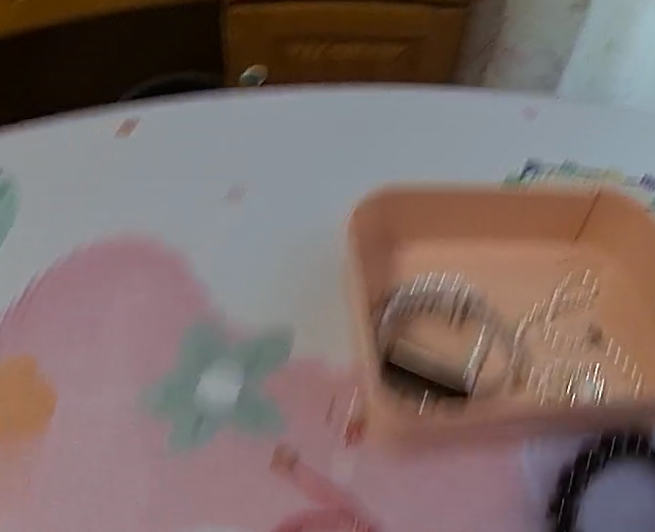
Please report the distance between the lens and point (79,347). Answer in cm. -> The depth is 29.0 cm.
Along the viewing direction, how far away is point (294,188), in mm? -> The depth is 365 mm.
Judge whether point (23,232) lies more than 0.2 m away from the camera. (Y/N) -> Y
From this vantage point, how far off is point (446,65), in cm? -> Estimated at 89.0 cm.
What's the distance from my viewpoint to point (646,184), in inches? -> Point (646,184) sits about 15.7 in away.
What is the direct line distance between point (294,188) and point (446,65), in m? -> Roughly 0.623 m.
